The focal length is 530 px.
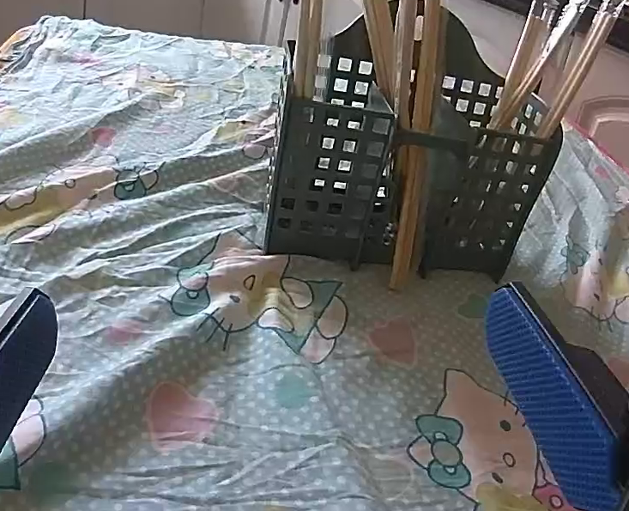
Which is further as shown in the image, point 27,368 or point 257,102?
point 257,102

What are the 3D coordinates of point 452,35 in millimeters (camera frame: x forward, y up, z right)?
(327, 144, 96)

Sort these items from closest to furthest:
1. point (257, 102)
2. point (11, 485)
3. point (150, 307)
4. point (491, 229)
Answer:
point (11, 485), point (150, 307), point (491, 229), point (257, 102)

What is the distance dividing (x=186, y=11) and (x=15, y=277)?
1.522 meters

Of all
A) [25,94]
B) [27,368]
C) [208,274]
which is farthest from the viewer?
[25,94]

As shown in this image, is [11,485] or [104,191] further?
[104,191]

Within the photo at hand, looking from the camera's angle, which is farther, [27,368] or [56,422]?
[56,422]

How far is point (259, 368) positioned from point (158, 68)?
425mm

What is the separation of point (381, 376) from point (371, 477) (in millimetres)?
62

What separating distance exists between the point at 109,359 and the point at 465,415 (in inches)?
6.90

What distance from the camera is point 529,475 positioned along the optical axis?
0.748ft

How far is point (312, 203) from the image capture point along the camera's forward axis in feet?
1.033

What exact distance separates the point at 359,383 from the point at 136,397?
0.356 ft

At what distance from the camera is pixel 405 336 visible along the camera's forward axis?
0.975 ft

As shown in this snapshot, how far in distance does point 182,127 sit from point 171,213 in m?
0.136

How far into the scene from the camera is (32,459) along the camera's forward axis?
18.0cm

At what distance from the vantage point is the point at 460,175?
312 mm

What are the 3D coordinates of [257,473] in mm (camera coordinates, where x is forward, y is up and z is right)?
(209, -93, -22)

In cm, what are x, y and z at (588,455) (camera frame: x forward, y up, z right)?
(7.4, -3.4, 4.5)

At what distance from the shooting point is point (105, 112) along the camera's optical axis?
0.425 metres

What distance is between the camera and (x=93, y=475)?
0.613 ft

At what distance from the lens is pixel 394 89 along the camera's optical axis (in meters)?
0.301

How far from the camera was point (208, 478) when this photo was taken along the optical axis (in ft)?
0.663
